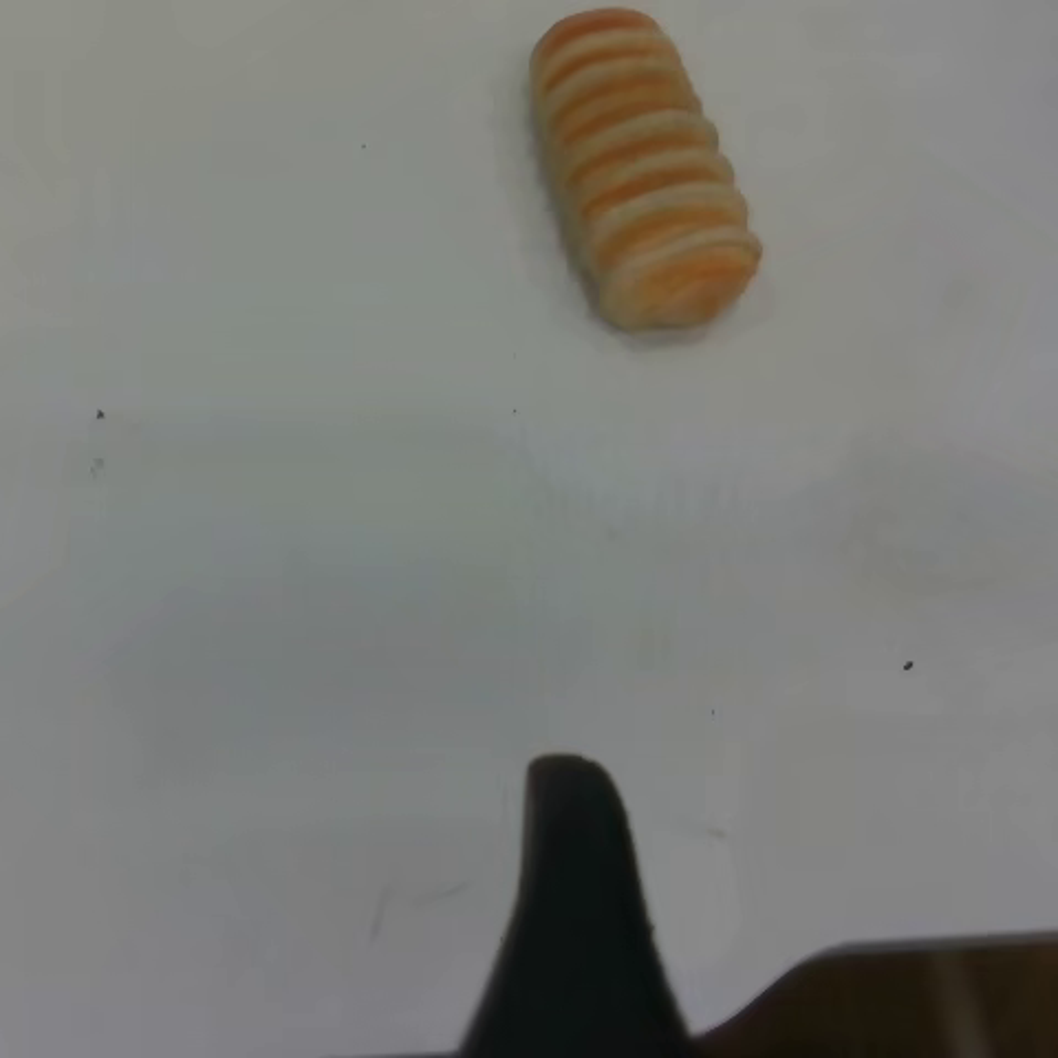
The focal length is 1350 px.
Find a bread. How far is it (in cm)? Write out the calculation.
Pixel: (653, 210)
Edge pixels: (558, 199), (717, 139)
Size in pixels = √((717 - 558)² + (199 - 139)²) = 170 px
Actual size ≈ 6.3 cm
Distance = focal length × actual size / size in pixels = 1350 × 6.3 / 170 = 50.0 cm
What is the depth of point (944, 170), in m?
0.57
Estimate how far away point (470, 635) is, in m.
0.46
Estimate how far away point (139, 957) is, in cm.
40.9
